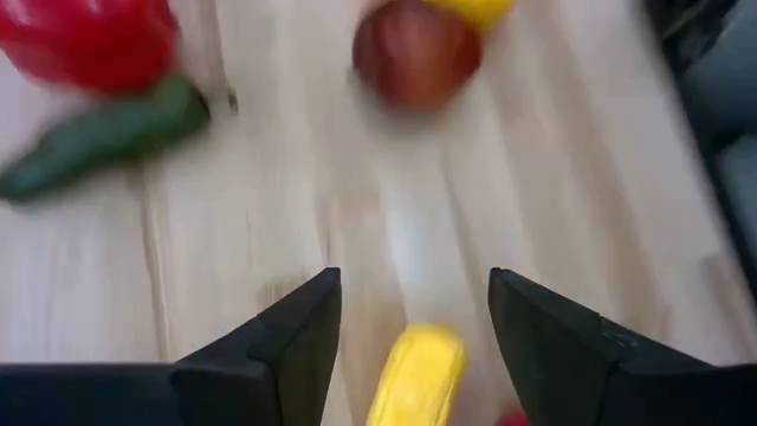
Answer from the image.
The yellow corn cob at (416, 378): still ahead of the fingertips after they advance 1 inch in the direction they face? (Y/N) Y
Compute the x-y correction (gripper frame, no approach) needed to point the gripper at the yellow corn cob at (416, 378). 0.3 inches right, 3.5 inches down
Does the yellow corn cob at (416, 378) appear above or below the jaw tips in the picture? below
